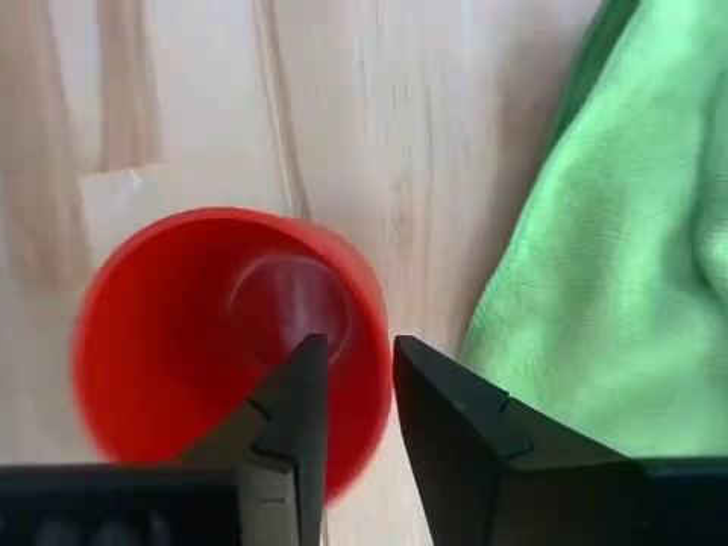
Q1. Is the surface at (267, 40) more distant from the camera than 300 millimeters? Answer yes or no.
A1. no

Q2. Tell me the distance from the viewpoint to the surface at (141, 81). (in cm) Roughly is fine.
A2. 21 centimeters

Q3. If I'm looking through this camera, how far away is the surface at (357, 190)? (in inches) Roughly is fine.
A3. 8 inches

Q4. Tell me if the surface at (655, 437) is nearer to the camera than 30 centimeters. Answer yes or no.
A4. yes

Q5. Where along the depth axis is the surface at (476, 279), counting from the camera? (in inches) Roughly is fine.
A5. 8 inches

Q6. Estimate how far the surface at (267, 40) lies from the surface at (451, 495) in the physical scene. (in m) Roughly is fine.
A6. 0.19 meters

